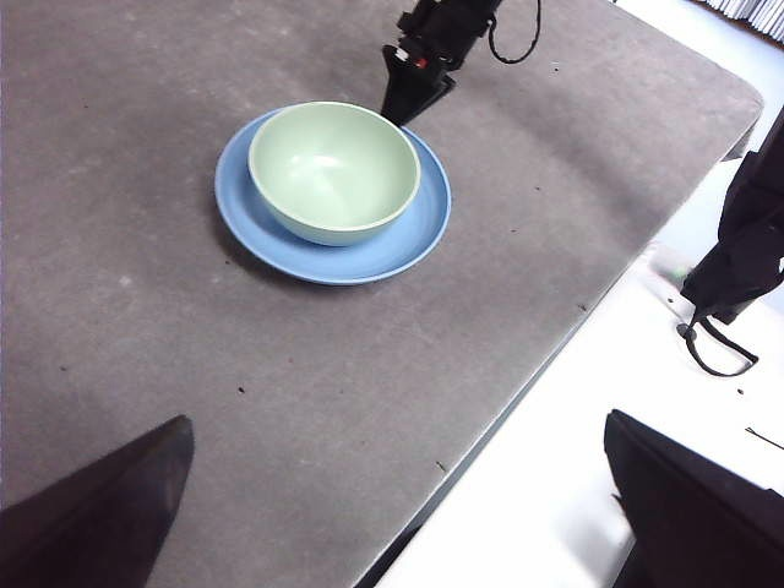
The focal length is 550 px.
the blue plate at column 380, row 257 left/right of gripper ... left
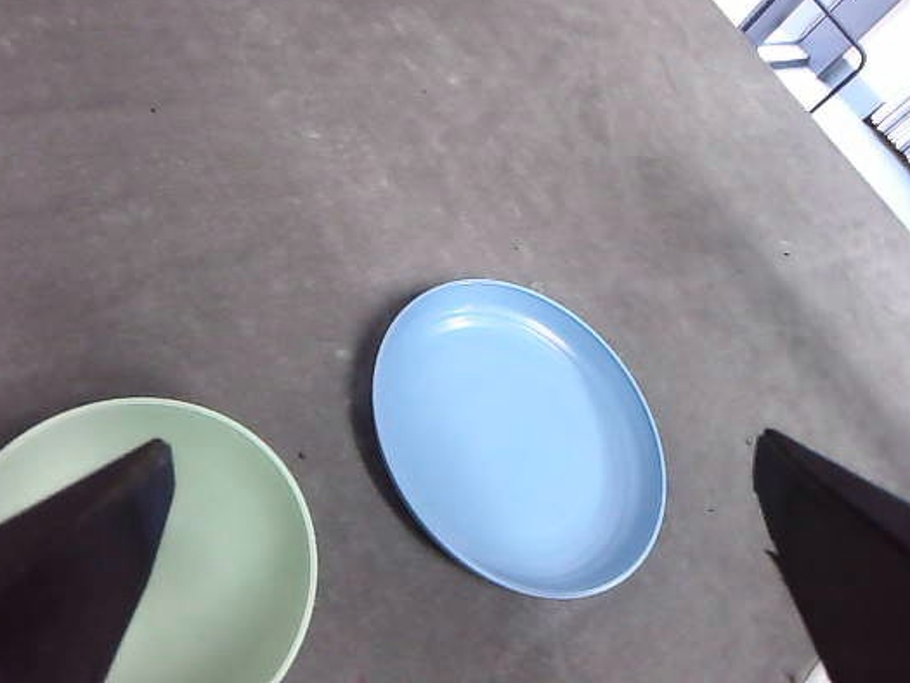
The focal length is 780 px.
the blue plate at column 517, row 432 left/right of gripper ... right
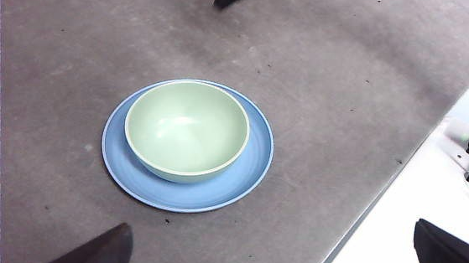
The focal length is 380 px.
the green bowl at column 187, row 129 left/right of gripper ... left
